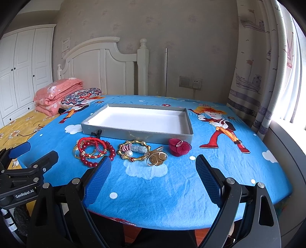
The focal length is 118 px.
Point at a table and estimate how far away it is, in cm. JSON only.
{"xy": [248, 171], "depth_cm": 17.9}
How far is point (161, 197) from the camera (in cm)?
15.5
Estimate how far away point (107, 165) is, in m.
0.10
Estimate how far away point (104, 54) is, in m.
0.92
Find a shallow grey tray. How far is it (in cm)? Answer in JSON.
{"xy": [133, 133], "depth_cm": 26.7}
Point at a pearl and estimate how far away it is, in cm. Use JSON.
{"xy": [128, 153], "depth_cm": 22.9}
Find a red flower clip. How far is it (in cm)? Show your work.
Position in the image: (179, 147)
Endpoints: (168, 145), (189, 151)
Apparent span = sqrt((189 - 168)^2 + (151 - 145)^2) = 22 px
Real span: about 4.4 cm
Distance = focal length * real span / apparent span = 118 * 4.4 / 22 = 23.6 cm
